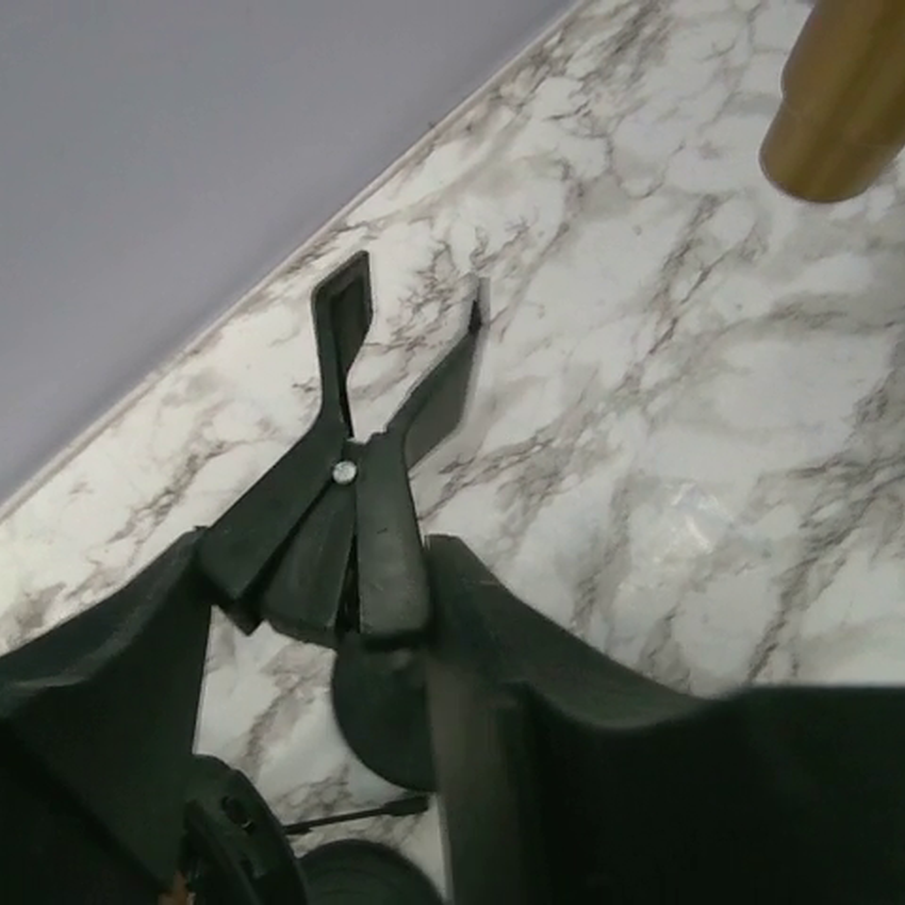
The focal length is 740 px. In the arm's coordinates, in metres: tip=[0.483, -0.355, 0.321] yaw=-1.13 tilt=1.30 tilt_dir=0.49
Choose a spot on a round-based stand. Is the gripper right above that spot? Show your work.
Round-based stand: at (381, 707)
Going straight down, the gripper lands at: (327, 554)
Offset right in the picture ≈ -0.038 m (measured parallel to the ground, though from here the point appears right of the landing spot)
Offset up in the picture ≈ -0.002 m
Picture right, in the arm's axes = (cos(yaw), sin(yaw)) = (cos(-1.13), sin(-1.13)) = (0.427, -0.904)
Picture up, in the arm's axes = (-sin(yaw), cos(yaw)) = (0.904, 0.427)
Move = offset right · picture right + offset up · picture up = -0.038 · (0.427, -0.904) + (-0.002) · (0.904, 0.427) = (-0.018, 0.033) m
New position = tip + move = (0.483, -0.355) + (-0.018, 0.033) = (0.465, -0.322) m
Distance to move = √((-0.018)² + 0.033²) = 0.038 m
Lined up (within 0.02 m)? 0.038 ≥ 0.02, so no
